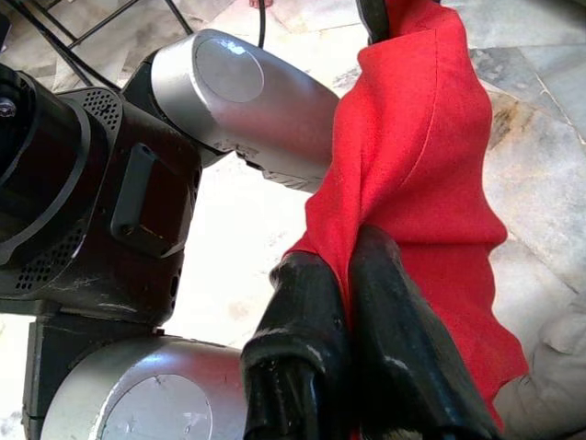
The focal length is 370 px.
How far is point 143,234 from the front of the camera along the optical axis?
0.199 m

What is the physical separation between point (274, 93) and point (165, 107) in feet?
0.271

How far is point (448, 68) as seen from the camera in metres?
0.110

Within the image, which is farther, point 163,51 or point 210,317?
point 210,317

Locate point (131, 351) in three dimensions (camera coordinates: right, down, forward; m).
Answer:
(-0.087, 0.071, 0.200)

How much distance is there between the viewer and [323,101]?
0.318 metres

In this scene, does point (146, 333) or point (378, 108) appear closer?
point (378, 108)

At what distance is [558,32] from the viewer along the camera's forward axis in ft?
3.058

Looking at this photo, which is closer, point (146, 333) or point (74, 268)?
point (74, 268)

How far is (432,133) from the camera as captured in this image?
0.101 m

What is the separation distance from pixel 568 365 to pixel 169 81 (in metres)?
0.606

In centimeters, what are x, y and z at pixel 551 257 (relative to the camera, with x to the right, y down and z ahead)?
(52.1, 7.5, 74.3)

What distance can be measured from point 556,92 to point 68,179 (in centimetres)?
105.4

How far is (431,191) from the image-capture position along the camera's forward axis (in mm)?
109

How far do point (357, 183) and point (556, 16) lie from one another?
3.970ft

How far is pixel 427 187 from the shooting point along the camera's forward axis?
0.107m

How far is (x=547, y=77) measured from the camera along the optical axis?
89.7cm
